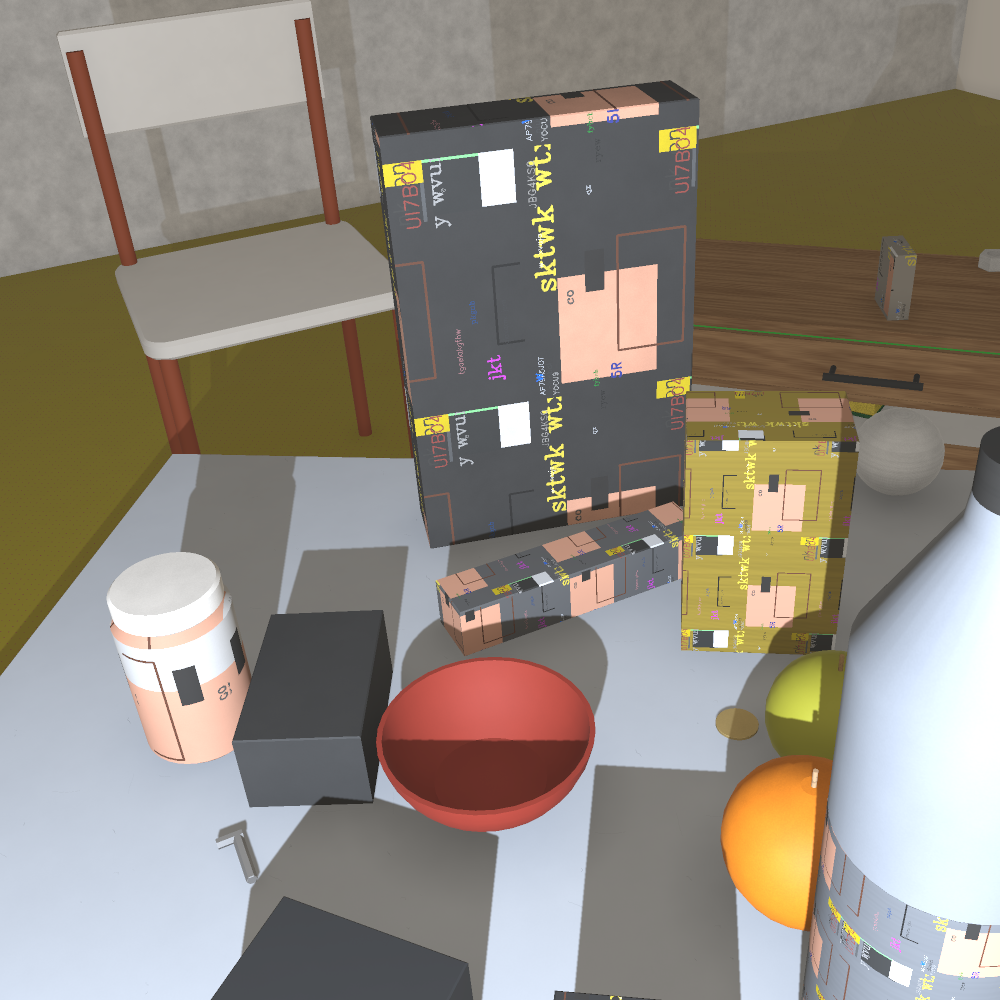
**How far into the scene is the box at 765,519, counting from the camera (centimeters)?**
65.9

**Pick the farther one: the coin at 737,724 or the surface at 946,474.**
surface at 946,474

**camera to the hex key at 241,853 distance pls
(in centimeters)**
60.1

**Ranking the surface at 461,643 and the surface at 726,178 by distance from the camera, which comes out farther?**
surface at 726,178

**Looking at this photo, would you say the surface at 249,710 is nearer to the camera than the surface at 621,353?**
yes

